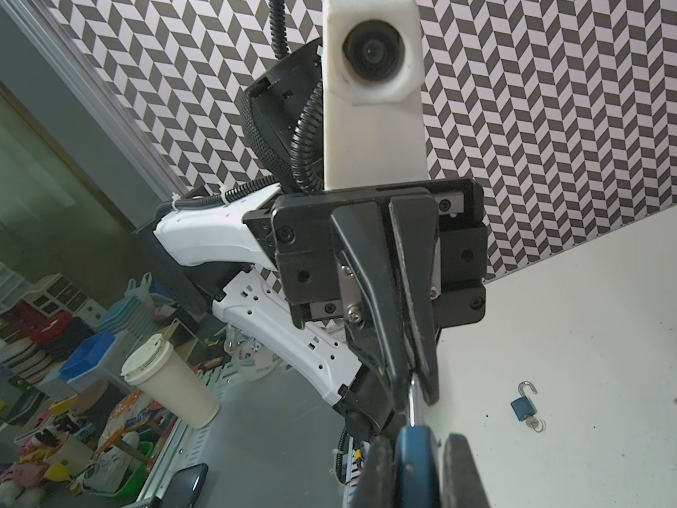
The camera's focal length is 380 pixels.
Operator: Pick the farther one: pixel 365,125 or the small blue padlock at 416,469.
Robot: The more distant is pixel 365,125.
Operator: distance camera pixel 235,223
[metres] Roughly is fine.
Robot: 0.35 metres or so.
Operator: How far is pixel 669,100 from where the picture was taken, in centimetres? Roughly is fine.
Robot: 54 centimetres.
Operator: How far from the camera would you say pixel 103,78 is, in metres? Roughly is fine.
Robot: Depth: 0.65 metres.
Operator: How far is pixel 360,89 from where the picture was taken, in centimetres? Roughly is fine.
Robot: 14 centimetres from the camera.
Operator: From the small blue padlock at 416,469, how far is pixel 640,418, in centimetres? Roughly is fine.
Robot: It's about 47 centimetres.
